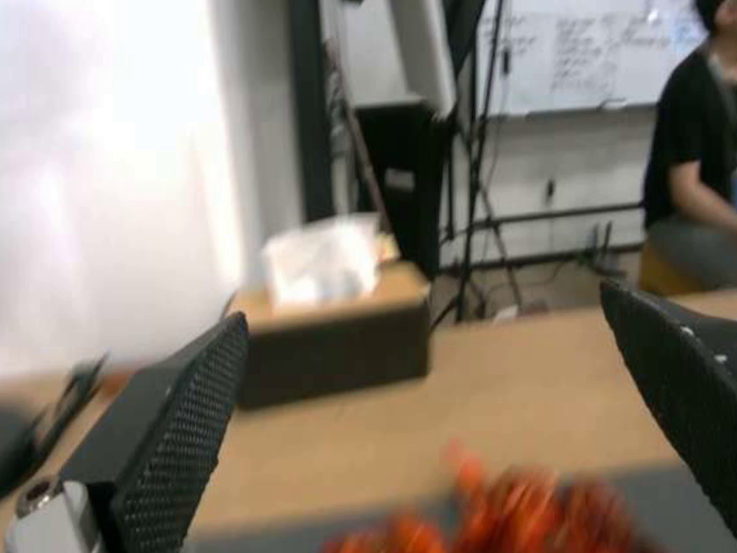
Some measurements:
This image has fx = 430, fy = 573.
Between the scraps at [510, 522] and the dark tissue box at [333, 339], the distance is 0.23 metres.
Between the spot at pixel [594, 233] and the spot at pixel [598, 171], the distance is 0.30 metres.
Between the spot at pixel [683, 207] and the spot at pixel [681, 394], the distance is 1.81 metres.
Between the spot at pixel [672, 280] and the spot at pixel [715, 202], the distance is 0.26 metres.
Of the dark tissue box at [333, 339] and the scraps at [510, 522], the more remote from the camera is the dark tissue box.
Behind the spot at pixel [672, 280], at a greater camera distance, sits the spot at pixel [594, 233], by 1.11 metres.
